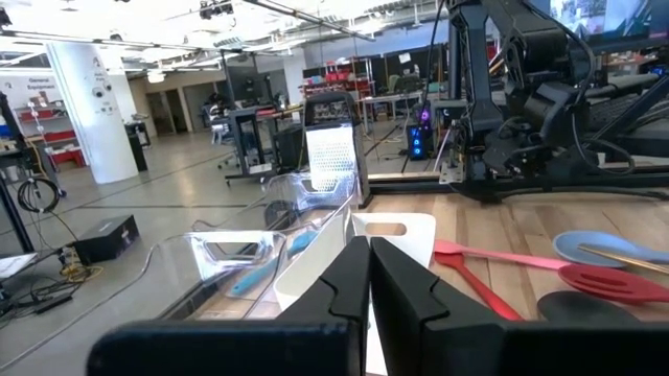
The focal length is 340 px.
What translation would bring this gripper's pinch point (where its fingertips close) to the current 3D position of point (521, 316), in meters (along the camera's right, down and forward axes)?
(0.147, 0.088, 0.177)

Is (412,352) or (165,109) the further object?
(165,109)

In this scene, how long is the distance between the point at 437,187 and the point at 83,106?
4.574 m

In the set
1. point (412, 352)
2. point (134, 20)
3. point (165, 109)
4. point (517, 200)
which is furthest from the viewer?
point (165, 109)

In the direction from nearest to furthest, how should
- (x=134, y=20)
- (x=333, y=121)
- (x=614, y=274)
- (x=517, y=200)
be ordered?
(x=614, y=274), (x=517, y=200), (x=333, y=121), (x=134, y=20)

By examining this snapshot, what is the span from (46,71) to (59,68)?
0.752 meters

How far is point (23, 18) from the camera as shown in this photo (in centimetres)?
364.1

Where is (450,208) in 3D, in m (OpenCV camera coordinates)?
(0.162, 0.025, 0.487)

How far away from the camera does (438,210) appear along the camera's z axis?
48.9 cm

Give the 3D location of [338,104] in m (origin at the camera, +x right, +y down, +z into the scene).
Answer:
(0.001, -0.162, 0.636)

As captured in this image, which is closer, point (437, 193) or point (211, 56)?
point (437, 193)

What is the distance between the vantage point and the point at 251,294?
0.389m

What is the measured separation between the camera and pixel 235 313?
0.365 metres

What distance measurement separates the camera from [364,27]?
4.466 metres

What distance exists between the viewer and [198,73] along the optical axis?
473.0 cm

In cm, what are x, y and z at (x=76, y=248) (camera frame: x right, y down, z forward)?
(-189.7, 41.3, 243.9)

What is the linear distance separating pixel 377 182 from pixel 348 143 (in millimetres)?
92

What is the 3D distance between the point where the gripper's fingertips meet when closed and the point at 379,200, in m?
0.458

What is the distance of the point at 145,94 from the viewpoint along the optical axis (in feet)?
15.725

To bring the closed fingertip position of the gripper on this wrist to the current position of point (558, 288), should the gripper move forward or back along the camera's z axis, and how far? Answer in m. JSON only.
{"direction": "forward", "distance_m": 0.200}

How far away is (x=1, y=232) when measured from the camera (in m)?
2.963

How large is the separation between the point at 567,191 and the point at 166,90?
5336mm

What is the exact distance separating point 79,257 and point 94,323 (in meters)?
0.969

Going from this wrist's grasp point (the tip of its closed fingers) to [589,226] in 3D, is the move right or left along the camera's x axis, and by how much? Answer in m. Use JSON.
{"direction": "right", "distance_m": 0.283}

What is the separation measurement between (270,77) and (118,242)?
9.208 feet

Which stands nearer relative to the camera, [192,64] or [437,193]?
[437,193]

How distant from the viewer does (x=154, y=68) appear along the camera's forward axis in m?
4.636
